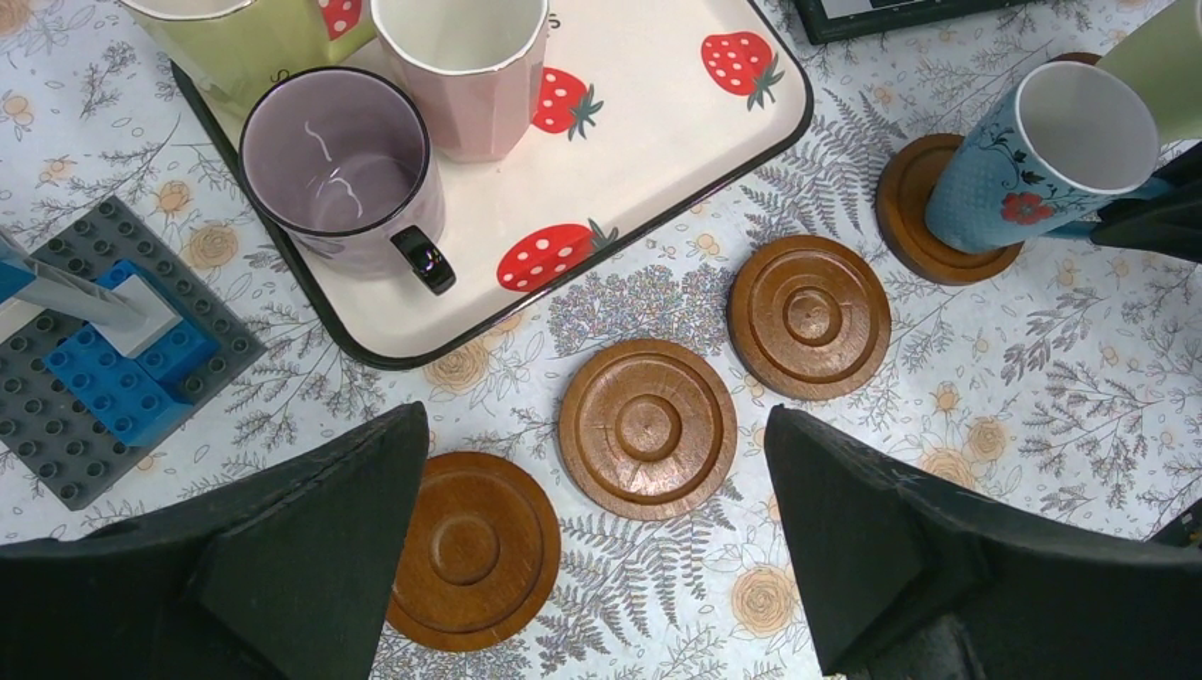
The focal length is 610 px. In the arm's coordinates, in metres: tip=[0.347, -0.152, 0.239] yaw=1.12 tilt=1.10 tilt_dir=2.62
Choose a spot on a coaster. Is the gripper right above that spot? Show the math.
Coaster: at (648, 407)
Spot straight below the gripper: (552, 459)
Offset right in the image ≈ 0.058 m
Offset up in the image ≈ 0.031 m
Image right, in the arm's axes = (cos(yaw), sin(yaw)) = (cos(1.12), sin(1.12)) = (0.436, 0.900)
Image up, in the arm's axes = (-sin(yaw), cos(yaw)) = (-0.900, 0.436)
Move = offset right × image right + offset up × image up = 0.058 × (0.436, 0.900) + 0.031 × (-0.900, 0.436) = (-0.003, 0.066) m
Goal = tip + move = (0.347, -0.152) + (-0.003, 0.066) = (0.344, -0.086) m
Length of the move = √((-0.003)² + 0.066²) = 0.066 m
Lined up (within 0.02 m)? 0.066 ≥ 0.02, so no
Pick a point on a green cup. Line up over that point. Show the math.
Green cup: at (240, 43)
Spot straight below the gripper: (552, 459)
Offset right in the image ≈ -0.157 m
Offset up in the image ≈ 0.191 m
Image right, in the arm's axes = (cos(yaw), sin(yaw)) = (cos(1.12), sin(1.12)) = (0.436, 0.900)
Image up, in the arm's axes = (-sin(yaw), cos(yaw)) = (-0.900, 0.436)
Move = offset right × image right + offset up × image up = -0.157 × (0.436, 0.900) + 0.191 × (-0.900, 0.436) = (-0.240, -0.058) m
Goal = tip + move = (0.347, -0.152) + (-0.240, -0.058) = (0.107, -0.210) m
Length of the move = √((-0.240)² + (-0.058)²) = 0.247 m
Already lined up (within 0.02 m)? 0.247 ≥ 0.02, so no
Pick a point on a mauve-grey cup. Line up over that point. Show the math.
Mauve-grey cup: at (339, 170)
Spot straight below the gripper: (552, 459)
Offset right in the image ≈ -0.134 m
Offset up in the image ≈ 0.173 m
Image right, in the arm's axes = (cos(yaw), sin(yaw)) = (cos(1.12), sin(1.12)) = (0.436, 0.900)
Image up, in the arm's axes = (-sin(yaw), cos(yaw)) = (-0.900, 0.436)
Move = offset right × image right + offset up × image up = -0.134 × (0.436, 0.900) + 0.173 × (-0.900, 0.436) = (-0.214, -0.045) m
Goal = tip + move = (0.347, -0.152) + (-0.214, -0.045) = (0.133, -0.197) m
Length of the move = √((-0.214)² + (-0.045)²) = 0.219 m
Already lined up (within 0.02 m)? 0.219 ≥ 0.02, so no
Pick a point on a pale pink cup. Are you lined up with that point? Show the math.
Pale pink cup: at (465, 46)
Spot straight below the gripper: (552, 459)
Offset right in the image ≈ -0.057 m
Offset up in the image ≈ 0.231 m
Image right, in the arm's axes = (cos(yaw), sin(yaw)) = (cos(1.12), sin(1.12)) = (0.436, 0.900)
Image up, in the arm's axes = (-sin(yaw), cos(yaw)) = (-0.900, 0.436)
Move = offset right × image right + offset up × image up = -0.057 × (0.436, 0.900) + 0.231 × (-0.900, 0.436) = (-0.233, 0.049) m
Goal = tip + move = (0.347, -0.152) + (-0.233, 0.049) = (0.114, -0.103) m
Length of the move = √((-0.233)² + 0.049²) = 0.238 m
Lined up (within 0.02 m)? 0.238 ≥ 0.02, so no
